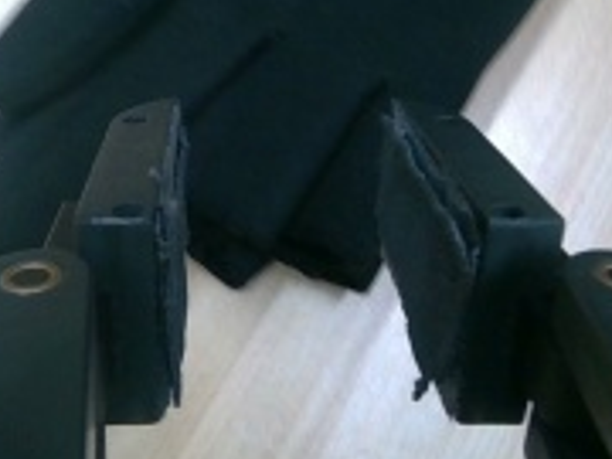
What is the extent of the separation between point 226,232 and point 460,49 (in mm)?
79

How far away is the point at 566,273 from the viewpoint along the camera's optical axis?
0.081 meters

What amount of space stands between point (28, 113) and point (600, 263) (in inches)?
5.09

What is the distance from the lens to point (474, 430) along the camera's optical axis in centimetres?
18.6

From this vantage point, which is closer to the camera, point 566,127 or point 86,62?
point 86,62

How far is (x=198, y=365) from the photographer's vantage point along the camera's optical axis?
0.174 meters

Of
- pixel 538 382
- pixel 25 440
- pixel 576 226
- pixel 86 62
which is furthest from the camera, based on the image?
pixel 576 226

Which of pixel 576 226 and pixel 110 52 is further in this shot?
pixel 576 226

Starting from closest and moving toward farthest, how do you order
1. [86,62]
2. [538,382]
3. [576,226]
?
1. [538,382]
2. [86,62]
3. [576,226]

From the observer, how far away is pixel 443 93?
0.627 ft

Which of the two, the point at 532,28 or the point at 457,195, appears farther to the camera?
the point at 532,28

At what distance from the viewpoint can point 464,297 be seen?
0.279ft

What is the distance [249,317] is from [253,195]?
0.030 m

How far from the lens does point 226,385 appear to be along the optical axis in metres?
0.175

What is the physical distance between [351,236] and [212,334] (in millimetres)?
40

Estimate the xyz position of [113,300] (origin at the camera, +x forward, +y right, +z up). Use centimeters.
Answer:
(8.2, -2.2, -0.8)

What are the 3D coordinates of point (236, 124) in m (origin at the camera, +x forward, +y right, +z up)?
(0.173, -0.017, 0.025)

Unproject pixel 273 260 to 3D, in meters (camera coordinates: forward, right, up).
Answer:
(0.179, -0.008, -0.007)

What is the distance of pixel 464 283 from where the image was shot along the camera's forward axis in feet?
0.279

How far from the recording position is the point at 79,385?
62 mm

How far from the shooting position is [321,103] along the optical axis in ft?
0.588

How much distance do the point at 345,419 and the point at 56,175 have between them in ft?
0.290

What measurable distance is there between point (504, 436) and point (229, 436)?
0.067 meters
